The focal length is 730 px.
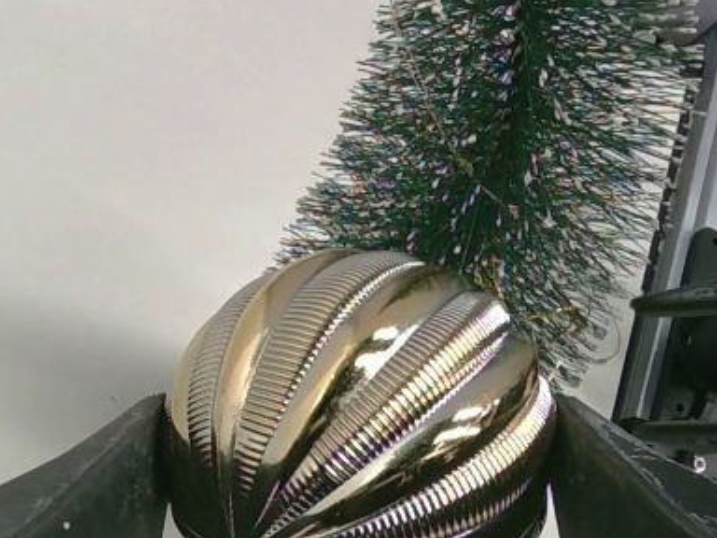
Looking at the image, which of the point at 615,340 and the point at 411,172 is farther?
the point at 615,340

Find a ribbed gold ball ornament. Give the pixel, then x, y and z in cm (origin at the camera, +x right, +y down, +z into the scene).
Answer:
(359, 443), at (0.0, 2.7, 11.3)

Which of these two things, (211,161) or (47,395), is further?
(211,161)

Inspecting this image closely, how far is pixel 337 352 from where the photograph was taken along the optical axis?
11.7 cm

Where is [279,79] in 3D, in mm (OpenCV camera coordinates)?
(-54, -129, 512)

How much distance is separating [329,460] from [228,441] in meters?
0.017

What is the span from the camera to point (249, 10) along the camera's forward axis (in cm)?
52.2

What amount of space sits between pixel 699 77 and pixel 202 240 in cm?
46.2

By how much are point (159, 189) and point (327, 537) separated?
0.385 meters

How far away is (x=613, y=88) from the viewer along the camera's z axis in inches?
6.39

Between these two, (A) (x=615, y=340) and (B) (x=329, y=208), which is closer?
(B) (x=329, y=208)

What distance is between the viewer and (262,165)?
490 mm

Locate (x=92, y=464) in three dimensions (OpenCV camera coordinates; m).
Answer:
(-0.039, 0.028, 0.105)

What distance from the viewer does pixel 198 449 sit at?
0.119 meters

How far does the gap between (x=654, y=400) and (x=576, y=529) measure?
1.410ft

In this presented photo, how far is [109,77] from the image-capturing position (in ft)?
1.569

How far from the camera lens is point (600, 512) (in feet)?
0.358

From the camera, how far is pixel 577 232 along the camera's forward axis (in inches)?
6.83
